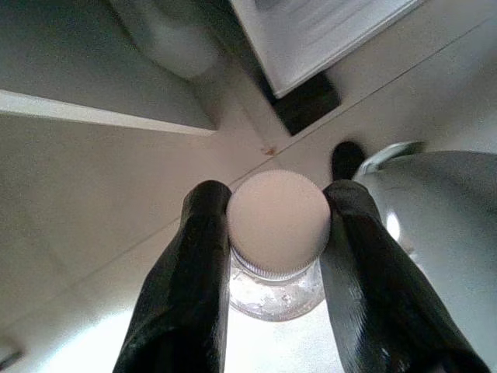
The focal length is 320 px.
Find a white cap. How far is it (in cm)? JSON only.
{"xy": [278, 211], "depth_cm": 8.3}
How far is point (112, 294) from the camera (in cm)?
71.6
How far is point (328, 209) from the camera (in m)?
0.084
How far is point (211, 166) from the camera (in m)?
0.651
